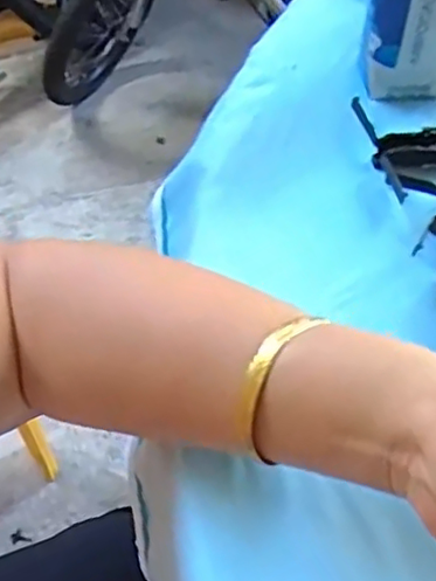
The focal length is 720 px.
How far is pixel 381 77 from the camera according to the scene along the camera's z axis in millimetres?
431

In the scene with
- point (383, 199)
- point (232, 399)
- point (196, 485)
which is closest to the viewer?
point (232, 399)

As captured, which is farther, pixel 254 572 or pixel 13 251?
pixel 13 251

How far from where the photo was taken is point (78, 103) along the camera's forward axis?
70.70 inches

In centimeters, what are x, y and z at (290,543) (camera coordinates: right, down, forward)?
(2.8, 9.6, 26.7)

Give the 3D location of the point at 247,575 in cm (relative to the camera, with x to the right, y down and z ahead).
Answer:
(1.1, 10.8, 26.6)

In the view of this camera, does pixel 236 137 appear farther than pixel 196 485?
Yes

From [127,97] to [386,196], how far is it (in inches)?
61.23

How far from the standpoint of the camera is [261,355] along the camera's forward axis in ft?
0.804

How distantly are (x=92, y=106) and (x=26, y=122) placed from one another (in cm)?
17.7

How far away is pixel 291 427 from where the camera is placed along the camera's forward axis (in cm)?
23.6

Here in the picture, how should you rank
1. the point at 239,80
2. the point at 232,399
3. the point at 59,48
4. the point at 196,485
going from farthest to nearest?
the point at 59,48 > the point at 239,80 > the point at 196,485 > the point at 232,399

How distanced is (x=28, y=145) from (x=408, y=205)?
56.67 inches

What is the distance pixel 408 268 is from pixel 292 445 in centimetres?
15.2

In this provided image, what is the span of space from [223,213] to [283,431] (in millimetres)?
174

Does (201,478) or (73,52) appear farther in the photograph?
(73,52)

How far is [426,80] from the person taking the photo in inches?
17.02

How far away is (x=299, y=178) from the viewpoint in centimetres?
39.2

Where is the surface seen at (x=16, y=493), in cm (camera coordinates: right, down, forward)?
(-31.4, 32.0, 112.4)

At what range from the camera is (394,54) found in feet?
1.369

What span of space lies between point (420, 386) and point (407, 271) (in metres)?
0.156

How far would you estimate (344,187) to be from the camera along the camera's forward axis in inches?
15.37

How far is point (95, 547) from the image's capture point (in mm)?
610
